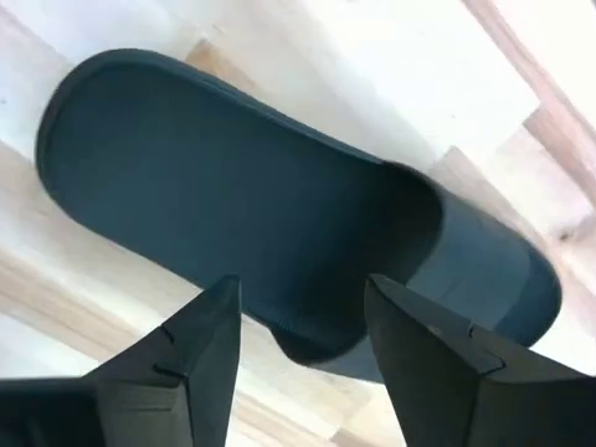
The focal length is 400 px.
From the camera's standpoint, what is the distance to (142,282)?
199mm

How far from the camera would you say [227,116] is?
16.7 cm

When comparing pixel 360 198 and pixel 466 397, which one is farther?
pixel 360 198

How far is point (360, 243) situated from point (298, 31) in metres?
0.10

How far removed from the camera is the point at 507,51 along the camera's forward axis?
0.19 m

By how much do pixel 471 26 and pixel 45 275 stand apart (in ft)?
0.76

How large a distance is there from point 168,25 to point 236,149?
0.189 feet

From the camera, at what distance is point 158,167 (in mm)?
168

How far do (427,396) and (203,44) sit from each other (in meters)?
0.15

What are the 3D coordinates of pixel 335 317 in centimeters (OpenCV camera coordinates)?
(1.8, 4.5, 19.9)

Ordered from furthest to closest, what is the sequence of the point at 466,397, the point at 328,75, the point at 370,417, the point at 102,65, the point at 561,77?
the point at 370,417
the point at 561,77
the point at 328,75
the point at 102,65
the point at 466,397

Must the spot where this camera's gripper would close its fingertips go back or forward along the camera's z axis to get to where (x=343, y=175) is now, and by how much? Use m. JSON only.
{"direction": "forward", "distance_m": 0.077}

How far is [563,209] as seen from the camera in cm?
22.8

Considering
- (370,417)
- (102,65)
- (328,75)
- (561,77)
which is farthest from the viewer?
(370,417)

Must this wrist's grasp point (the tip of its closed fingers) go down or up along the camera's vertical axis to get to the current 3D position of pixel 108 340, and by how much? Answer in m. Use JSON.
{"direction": "down", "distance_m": 0.043}

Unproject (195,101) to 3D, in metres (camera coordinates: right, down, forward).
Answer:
(-0.041, -0.049, 0.162)

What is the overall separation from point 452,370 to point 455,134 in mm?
157

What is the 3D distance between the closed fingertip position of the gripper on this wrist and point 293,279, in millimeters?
90

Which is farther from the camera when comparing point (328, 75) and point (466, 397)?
point (328, 75)

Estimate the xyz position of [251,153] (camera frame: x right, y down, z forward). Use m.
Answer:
(-0.020, -0.030, 0.175)

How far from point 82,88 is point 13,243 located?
0.281 feet

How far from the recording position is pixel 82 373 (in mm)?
210

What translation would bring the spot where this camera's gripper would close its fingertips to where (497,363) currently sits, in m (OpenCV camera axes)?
(0.027, 0.004, -0.044)

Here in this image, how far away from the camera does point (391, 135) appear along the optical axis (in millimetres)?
196

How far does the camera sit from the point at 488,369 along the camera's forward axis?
6.3 centimetres

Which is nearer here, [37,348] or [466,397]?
[466,397]

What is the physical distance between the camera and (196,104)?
16.2cm
